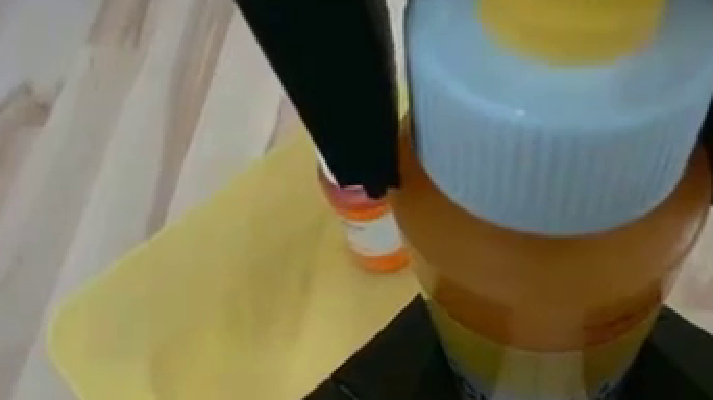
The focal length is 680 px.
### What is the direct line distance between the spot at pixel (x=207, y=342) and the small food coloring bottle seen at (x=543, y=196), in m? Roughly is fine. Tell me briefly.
It comes to 0.31 meters.

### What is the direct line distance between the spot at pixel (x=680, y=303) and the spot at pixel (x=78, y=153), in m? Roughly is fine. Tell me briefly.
It comes to 0.34 meters.

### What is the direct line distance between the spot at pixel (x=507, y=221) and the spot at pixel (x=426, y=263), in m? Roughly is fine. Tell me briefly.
It comes to 0.01 meters.

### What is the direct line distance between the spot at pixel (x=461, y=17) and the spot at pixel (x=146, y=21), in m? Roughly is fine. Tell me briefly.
It comes to 0.44 meters.

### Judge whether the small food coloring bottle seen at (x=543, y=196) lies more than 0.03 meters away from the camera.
yes

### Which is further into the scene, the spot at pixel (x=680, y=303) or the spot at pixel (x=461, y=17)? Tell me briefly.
The spot at pixel (x=680, y=303) is farther.

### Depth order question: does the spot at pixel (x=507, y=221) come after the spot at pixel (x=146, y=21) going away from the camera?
no

